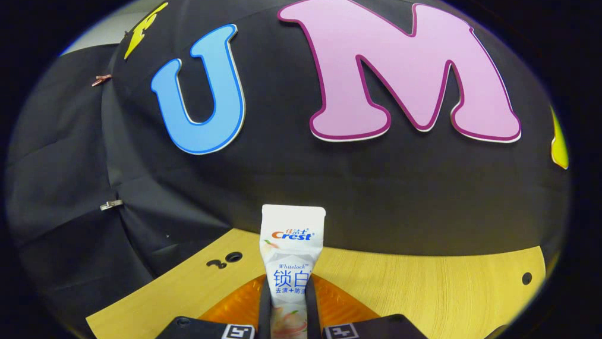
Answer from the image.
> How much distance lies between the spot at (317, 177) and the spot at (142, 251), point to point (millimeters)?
891
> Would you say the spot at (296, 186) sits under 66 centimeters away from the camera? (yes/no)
Yes
